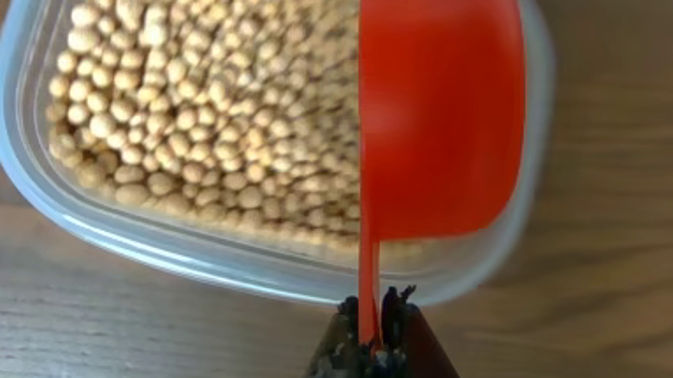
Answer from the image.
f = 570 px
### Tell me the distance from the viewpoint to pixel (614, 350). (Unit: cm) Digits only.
27.6

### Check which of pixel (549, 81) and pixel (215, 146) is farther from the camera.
pixel (549, 81)

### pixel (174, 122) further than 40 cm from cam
no

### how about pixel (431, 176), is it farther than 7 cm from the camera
yes

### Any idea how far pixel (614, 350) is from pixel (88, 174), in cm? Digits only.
24.7

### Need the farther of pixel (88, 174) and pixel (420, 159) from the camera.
pixel (88, 174)

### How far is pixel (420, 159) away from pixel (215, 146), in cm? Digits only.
10.9

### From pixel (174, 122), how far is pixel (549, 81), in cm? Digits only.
18.0

